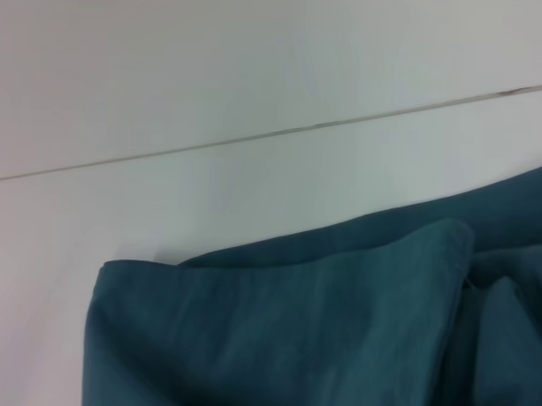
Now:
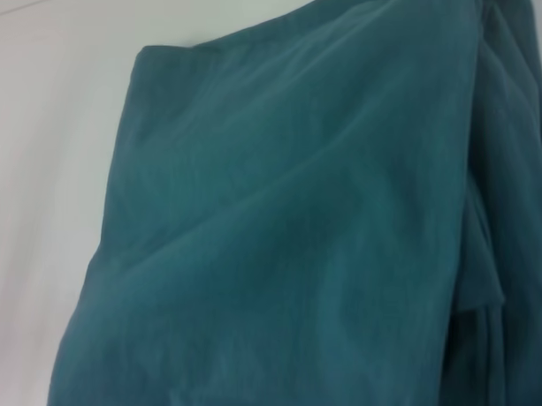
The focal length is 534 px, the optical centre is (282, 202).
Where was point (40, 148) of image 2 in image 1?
[15, 349]
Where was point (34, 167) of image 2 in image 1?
[6, 372]
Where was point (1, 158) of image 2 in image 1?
out of view
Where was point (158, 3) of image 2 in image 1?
[174, 188]
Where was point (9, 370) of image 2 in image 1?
out of view
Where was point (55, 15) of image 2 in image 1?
[44, 188]
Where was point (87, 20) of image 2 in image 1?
[85, 199]
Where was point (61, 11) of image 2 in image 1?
[52, 185]
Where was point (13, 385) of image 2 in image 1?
out of view
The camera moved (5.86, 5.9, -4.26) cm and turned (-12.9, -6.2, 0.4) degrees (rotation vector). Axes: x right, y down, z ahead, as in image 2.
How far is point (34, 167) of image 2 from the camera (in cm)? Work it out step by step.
Same point in image 1: (6, 372)
Lens distortion: small
With the camera's turn undone = (6, 372) rotated by (12.9, 6.2, -0.4) degrees = (86, 243)
Disparity in y = 243 − 167 = 76 px
Pixels from centre = 243 − 202 = 41 px
Depth = (focal length × move down − pixels from centre × move ahead) / disparity = (534 × 5.9 − 41 × (-4.26)) / 76 = (3150.6 − (-174.66)) / 76 = 3325.26 / 76 = 43.8 cm
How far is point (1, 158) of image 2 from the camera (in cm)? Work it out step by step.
Same point in image 1: out of view, so can't triangulate
Depth ≈ 47.5 cm
